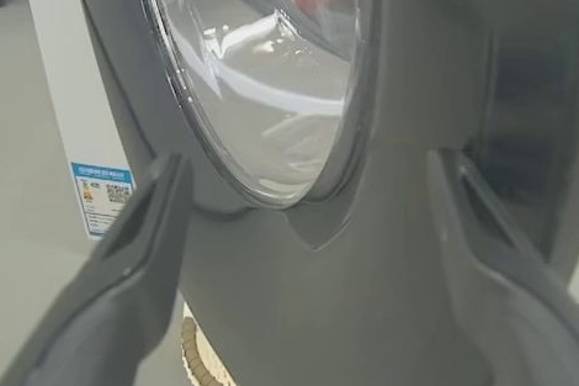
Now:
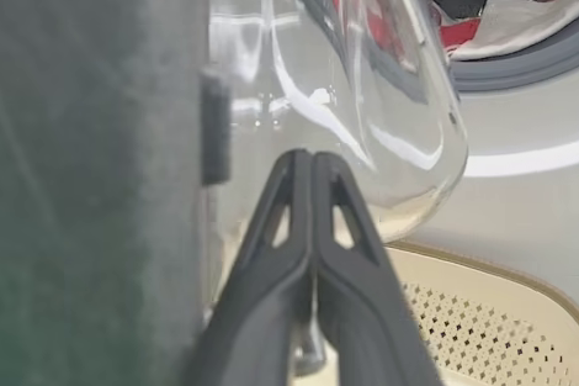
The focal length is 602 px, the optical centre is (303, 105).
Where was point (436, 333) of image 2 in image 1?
hidden
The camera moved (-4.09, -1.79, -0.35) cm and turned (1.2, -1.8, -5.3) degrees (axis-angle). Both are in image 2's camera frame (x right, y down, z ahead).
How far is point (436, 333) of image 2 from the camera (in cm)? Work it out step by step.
Match in image 1: hidden, so can't triangulate
Depth ≈ 58.8 cm
